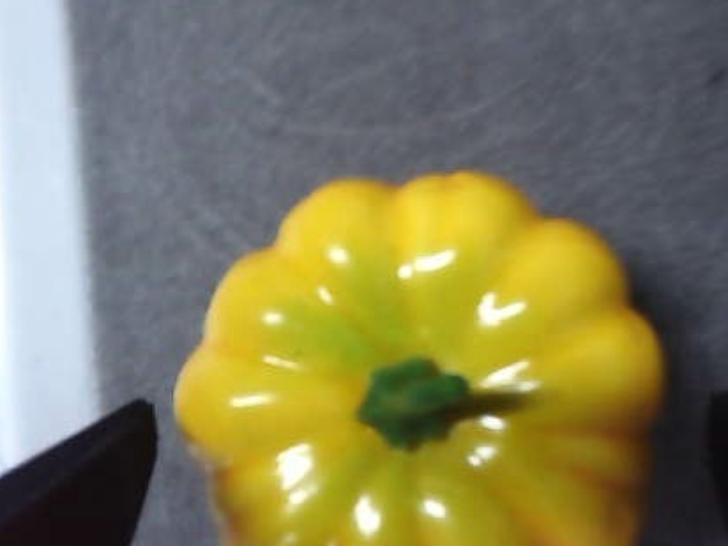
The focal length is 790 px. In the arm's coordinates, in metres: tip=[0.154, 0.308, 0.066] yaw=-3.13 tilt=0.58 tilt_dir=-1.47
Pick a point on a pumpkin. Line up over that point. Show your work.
Pumpkin: pixel (417, 403)
Going straight down, the gripper lands at: (437, 423)
Error right in the picture ≈ -0.002 m
Error up in the picture ≈ 0.003 m
Picture right, in the arm's axes = (cos(yaw), sin(yaw)) = (cos(-3.13), sin(-3.13)) = (-1.000, -0.012)
Picture up, in the arm's axes = (-sin(yaw), cos(yaw)) = (0.012, -1.000)
Move = error right × picture right + error up × picture up = -0.002 × (-1.000, -0.012) + 0.003 × (0.012, -1.000) = (0.002, -0.003) m
New position = tip + move = (0.154, 0.308) + (0.002, -0.003) = (0.156, 0.305) m
Length of the move = √(0.002² + (-0.003)²) = 0.004 m
Already lined up (within 0.02 m)? 0.004 < 0.02, so yes
